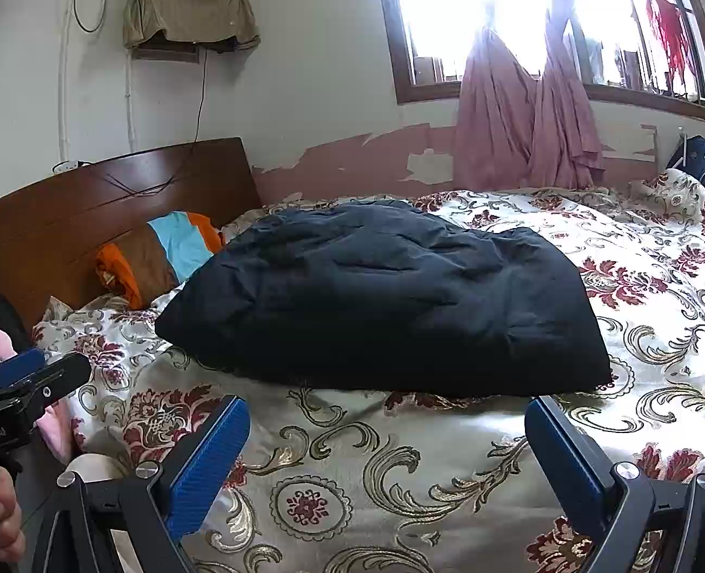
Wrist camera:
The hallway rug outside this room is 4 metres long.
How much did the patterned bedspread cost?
The photo can't tell what the bedspread cost.
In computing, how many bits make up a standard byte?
A standard byte is made up of eight bits.
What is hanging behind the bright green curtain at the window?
The curtain is pink, not green.
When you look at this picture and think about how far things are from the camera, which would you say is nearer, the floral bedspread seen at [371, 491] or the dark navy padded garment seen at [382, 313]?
The floral bedspread
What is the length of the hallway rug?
The hallway rug is 4 metres long.
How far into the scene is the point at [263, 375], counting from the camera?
15.1 inches
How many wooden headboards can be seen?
There is one wooden headboard.
